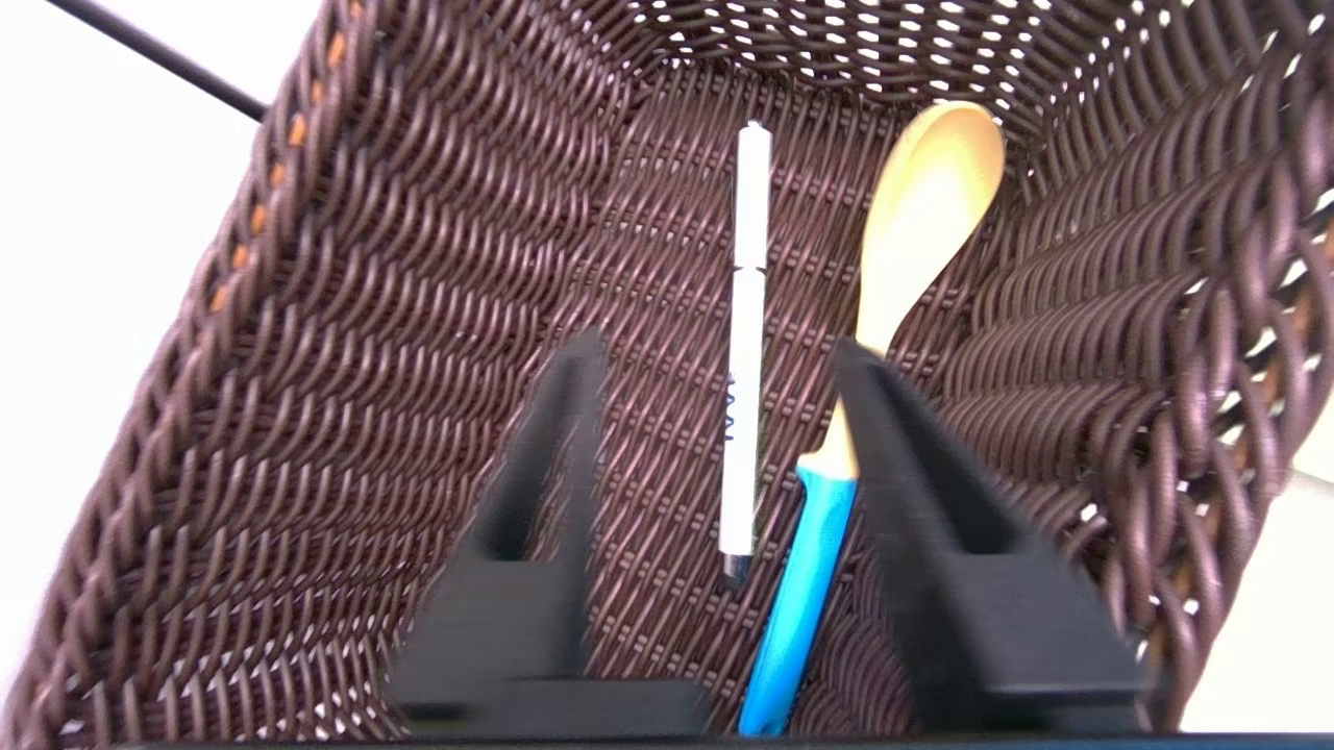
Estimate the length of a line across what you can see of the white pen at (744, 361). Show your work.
Actual span ≈ 14.5 cm
Opposite edges: (735, 586), (755, 121)
Span in the image = √((755 - 735)² + (586 - 121)²) = 465 px
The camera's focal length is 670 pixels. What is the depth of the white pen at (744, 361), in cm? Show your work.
Distance from the camera = focal length · actual span / span in the image = 670 · 14.5 / 465 = 20.9 cm
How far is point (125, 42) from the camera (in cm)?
12.5
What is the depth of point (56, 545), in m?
0.150
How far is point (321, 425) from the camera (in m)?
0.177
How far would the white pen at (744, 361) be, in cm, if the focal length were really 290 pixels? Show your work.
Distance from the camera = focal length · actual span / span in the image = 290 · 14.5 / 465 = 9.0 cm
